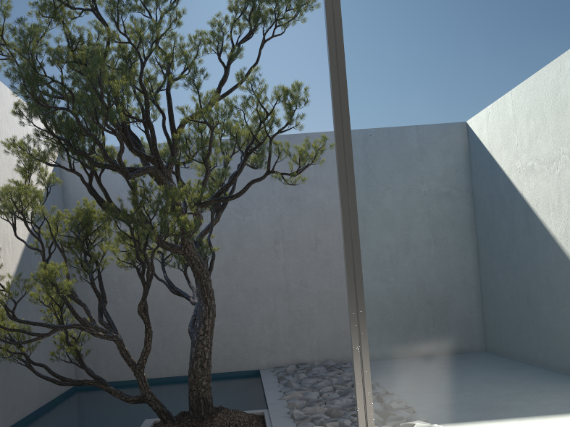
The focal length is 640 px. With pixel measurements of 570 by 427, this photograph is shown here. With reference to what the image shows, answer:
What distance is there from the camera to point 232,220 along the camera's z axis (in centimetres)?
758

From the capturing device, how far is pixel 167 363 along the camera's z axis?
734 cm

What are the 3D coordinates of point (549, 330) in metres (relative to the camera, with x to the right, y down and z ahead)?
(0.71, 0.32, 1.73)

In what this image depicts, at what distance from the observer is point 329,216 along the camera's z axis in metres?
7.66

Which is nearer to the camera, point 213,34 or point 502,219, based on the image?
point 502,219

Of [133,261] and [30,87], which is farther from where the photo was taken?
[133,261]

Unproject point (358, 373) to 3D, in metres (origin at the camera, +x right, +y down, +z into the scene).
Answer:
(0.20, 0.42, 1.67)

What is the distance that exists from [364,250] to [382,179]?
197mm

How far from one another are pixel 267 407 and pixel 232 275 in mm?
2418

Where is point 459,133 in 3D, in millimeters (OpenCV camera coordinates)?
(470, -213, 1774)

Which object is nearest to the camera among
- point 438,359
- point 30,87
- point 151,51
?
point 438,359

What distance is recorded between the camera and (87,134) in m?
3.82

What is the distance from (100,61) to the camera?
3449 millimetres

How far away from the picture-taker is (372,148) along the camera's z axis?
5.75 ft

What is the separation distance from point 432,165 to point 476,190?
0.14 metres

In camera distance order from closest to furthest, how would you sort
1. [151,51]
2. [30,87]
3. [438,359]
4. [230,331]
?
1. [438,359]
2. [30,87]
3. [151,51]
4. [230,331]

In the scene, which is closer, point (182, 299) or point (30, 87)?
point (30, 87)

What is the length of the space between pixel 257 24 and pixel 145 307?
78.2 inches

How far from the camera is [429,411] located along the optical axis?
1.69 metres

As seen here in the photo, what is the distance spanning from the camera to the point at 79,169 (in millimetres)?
7513

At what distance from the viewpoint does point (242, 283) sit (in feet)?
24.6

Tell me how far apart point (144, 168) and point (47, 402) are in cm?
330

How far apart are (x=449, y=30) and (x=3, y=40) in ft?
10.3
